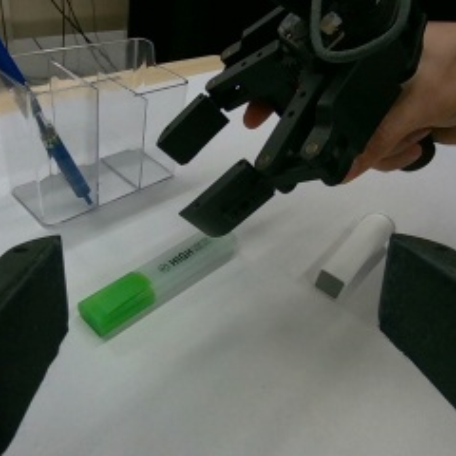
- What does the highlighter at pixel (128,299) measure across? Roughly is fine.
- 0.03 metres
